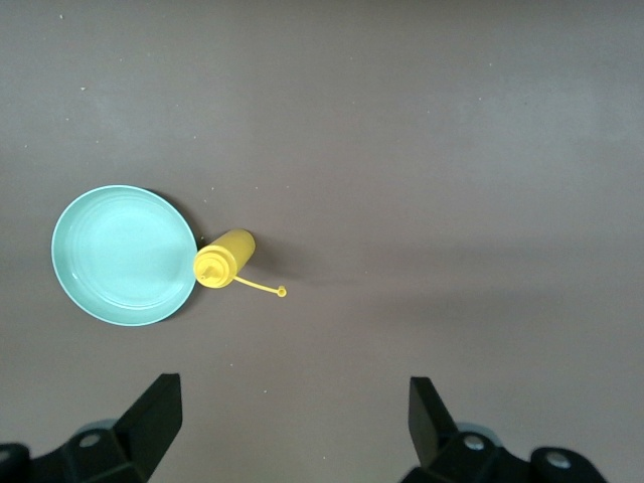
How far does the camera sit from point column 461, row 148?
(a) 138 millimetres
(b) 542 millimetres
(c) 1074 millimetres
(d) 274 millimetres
b
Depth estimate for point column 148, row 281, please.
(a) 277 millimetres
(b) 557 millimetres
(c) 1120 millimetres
b
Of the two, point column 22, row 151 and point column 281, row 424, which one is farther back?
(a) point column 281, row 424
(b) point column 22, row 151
a
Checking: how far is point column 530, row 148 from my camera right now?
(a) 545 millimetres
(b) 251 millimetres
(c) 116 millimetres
a
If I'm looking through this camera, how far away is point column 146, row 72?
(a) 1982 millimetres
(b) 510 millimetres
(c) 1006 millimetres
b
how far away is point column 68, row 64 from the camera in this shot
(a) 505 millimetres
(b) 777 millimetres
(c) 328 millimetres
a
